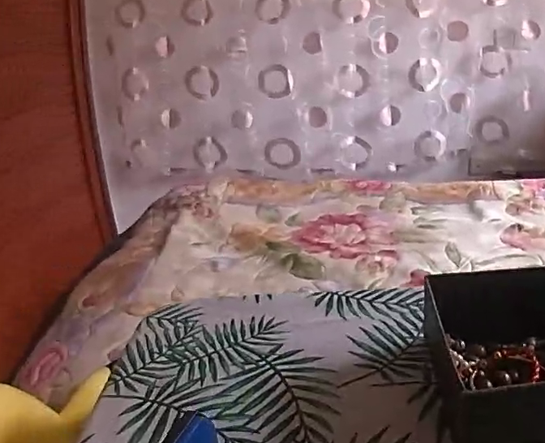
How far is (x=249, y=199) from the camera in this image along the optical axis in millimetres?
1446

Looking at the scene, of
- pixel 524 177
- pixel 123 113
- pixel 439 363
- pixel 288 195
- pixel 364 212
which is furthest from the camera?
pixel 123 113

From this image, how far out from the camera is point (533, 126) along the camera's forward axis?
196.9 cm

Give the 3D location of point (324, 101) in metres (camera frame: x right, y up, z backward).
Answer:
(0.206, 0.514, -2.092)

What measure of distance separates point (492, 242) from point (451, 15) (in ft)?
4.014

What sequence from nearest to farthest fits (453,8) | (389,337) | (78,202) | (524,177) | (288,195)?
(389,337) → (78,202) → (288,195) → (453,8) → (524,177)

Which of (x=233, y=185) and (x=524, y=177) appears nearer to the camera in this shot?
(x=233, y=185)

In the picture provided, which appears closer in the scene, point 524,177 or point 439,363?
point 439,363

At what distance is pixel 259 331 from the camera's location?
0.412 meters

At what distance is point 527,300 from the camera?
332 mm

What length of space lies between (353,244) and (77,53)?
2.851 ft

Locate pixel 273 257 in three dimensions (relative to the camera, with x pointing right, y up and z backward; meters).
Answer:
(0.002, -0.081, -1.138)

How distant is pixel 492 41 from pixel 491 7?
0.502ft

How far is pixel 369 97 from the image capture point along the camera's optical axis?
2.063 m

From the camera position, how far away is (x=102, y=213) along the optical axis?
1.361 m

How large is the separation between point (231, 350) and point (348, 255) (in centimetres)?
72.7

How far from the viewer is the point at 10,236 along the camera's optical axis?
36.83 inches

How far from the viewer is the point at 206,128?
7.233 ft

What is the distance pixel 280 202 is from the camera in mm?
1441

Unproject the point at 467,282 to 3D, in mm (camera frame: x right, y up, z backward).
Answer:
(140, -44, -339)

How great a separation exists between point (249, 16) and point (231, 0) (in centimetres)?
10.9

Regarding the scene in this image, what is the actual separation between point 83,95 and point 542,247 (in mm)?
1214

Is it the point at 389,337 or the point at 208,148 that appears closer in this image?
the point at 389,337
